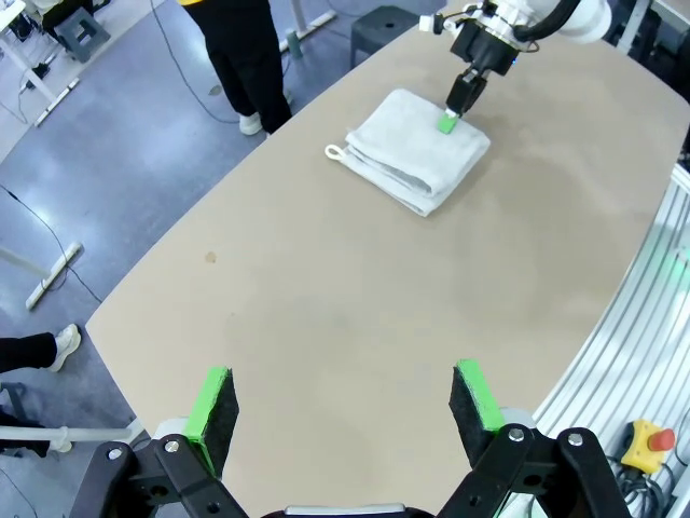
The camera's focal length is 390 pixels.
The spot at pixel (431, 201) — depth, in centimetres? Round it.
I'd estimate 56 centimetres.
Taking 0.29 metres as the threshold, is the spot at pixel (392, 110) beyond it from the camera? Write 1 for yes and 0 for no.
1
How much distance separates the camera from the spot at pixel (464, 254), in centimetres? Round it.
Estimated at 54 centimetres.
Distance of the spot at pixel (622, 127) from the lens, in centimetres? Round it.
That's 57 centimetres.
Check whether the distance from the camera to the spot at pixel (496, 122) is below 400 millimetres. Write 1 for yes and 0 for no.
0
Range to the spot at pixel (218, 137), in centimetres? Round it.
It's roughly 182 centimetres from the lens.
